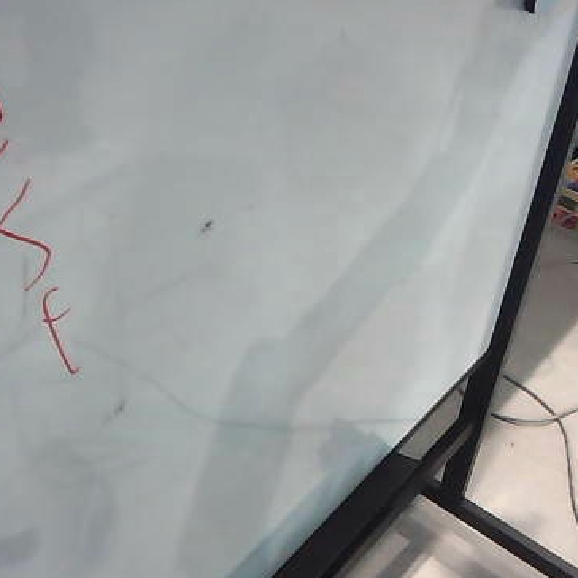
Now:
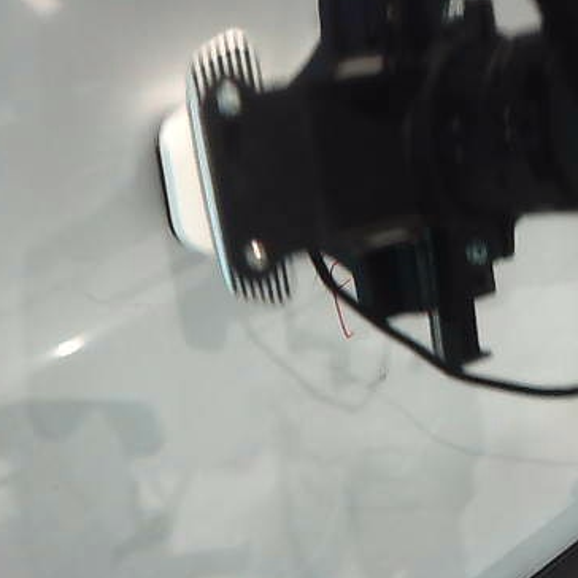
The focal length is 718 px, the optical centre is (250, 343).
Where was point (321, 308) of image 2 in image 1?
[37, 343]
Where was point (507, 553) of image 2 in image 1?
[261, 548]
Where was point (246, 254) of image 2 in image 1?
moved
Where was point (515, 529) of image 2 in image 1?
[267, 525]
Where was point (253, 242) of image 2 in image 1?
moved
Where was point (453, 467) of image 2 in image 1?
[203, 482]
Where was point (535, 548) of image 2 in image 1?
[287, 537]
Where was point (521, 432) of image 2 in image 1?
[270, 435]
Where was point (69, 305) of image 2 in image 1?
out of view
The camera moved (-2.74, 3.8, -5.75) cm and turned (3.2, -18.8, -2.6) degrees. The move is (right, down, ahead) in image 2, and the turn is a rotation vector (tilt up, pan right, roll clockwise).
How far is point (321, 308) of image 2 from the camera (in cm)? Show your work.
In image 1: (37, 343)
Lens distortion: small
Without the rotation = (37, 343) rotated by (-3.2, 18.8, 2.6) degrees = (278, 379)
Parallax in y = 379 − 308 = 71 px
Pixels from centre = 379 − 343 = 36 px
Depth = (focal length × move down − pixels from centre × move ahead) ÷ parallax = (718 × 3.8 − 36 × (-5.75)) ÷ 71 = (2728.4 − (-207)) ÷ 71 = 2935.4 ÷ 71 = 41.3 cm
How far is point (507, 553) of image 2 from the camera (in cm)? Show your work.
In image 1: (261, 548)
Lens distortion: small
Without the rotation = (261, 548) rotated by (-3.2, 18.8, 2.6) degrees = (498, 612)
Parallax in y = 612 − 553 = 59 px
Pixels from centre = 612 − 343 = 269 px
Depth = (focal length × move down − pixels from centre × move ahead) ÷ parallax = (718 × 3.8 − 269 × (-5.75)) ÷ 59 = (2728.4 − (-1546.75)) ÷ 59 = 4275.15 ÷ 59 = 72.5 cm
